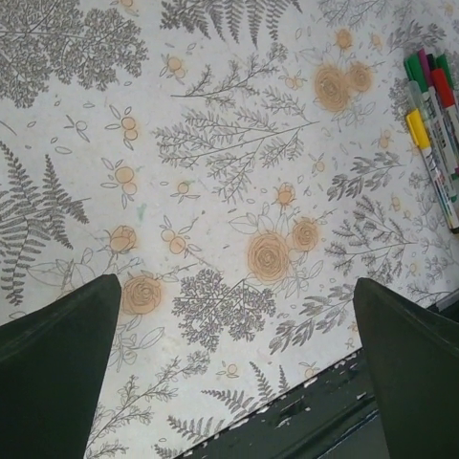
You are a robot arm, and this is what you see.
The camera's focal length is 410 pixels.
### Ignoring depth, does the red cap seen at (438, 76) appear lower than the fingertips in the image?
No.

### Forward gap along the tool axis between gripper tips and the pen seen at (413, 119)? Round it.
About 29 cm.

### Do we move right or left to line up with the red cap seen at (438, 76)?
For the red cap seen at (438, 76), it's right.

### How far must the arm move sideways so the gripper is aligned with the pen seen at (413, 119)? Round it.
I'd say 18 cm to the right.

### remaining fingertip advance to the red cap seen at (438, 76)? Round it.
That'd be 33 cm.

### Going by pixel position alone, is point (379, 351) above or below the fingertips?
Point (379, 351) appears below the fingertips in the picture.

